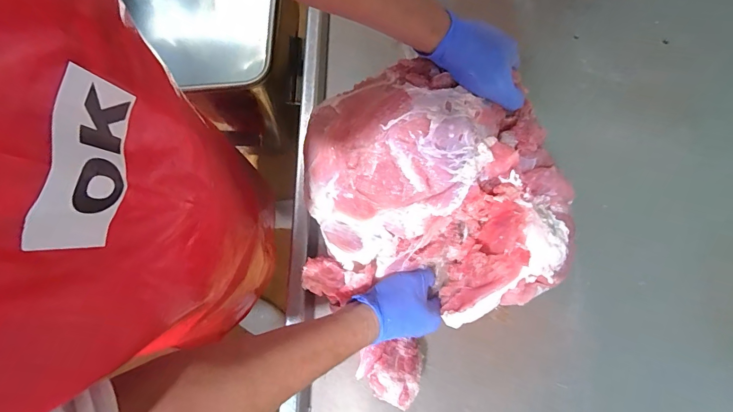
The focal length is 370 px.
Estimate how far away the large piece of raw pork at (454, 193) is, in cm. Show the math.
Edge pixels: (304, 193), (573, 193)
Real size ~ 33.1 cm
Apparent size = 573 - 304 = 269 px
Distance = focal length * real size / apparent size = 370 * 33.1 / 269 = 45.5 cm
